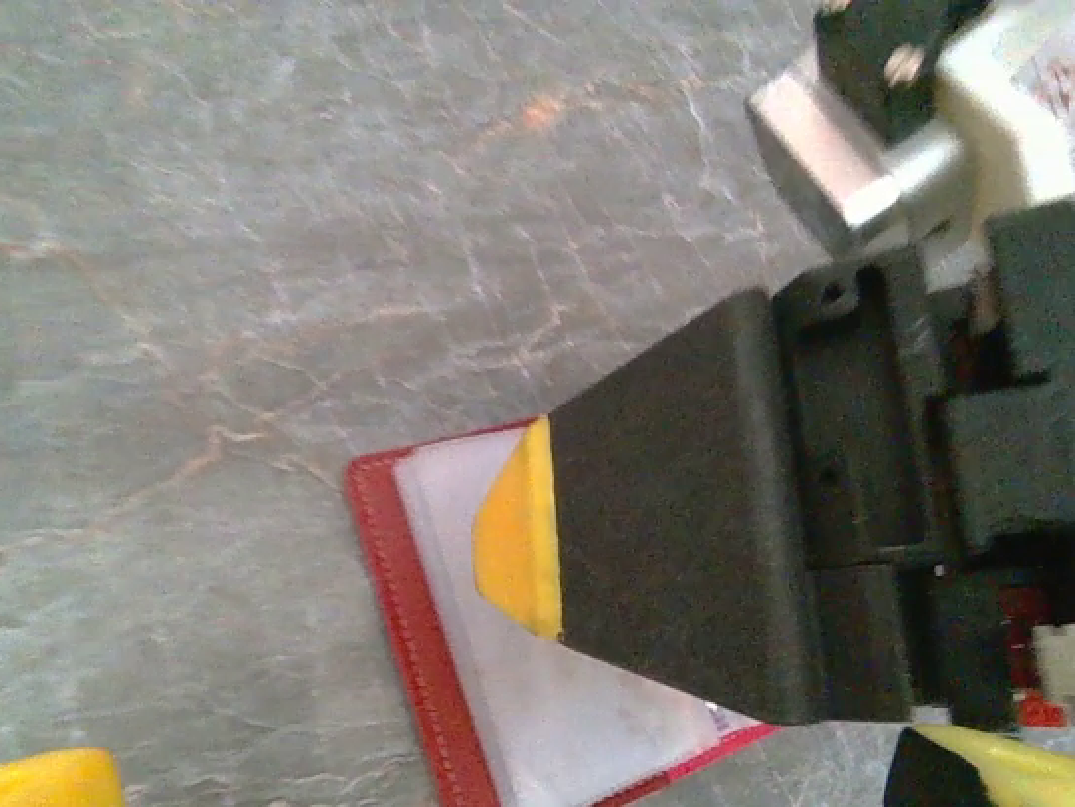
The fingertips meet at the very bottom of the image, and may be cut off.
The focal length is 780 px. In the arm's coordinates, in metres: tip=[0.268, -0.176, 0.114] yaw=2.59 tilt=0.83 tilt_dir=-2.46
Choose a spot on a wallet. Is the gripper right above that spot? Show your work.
Wallet: at (567, 722)
Going straight down, the gripper lands at: (362, 752)
Error right in the image ≈ 0.050 m
Error up in the image ≈ 0.007 m
Image right, in the arm's axes = (cos(yaw), sin(yaw)) = (cos(2.59), sin(2.59)) = (-0.852, 0.524)
Image up, in the arm's axes = (-sin(yaw), cos(yaw)) = (-0.524, -0.852)
Move = error right · image right + error up · image up = 0.050 · (-0.852, 0.524) + 0.007 · (-0.524, -0.852) = (-0.046, 0.020) m
Target = tip + move = (0.268, -0.176) + (-0.046, 0.020) = (0.222, -0.156) m
Length of the move = √((-0.046)² + 0.020²) = 0.050 m
Lined up (within 0.02 m)? 0.050 ≥ 0.02, so no
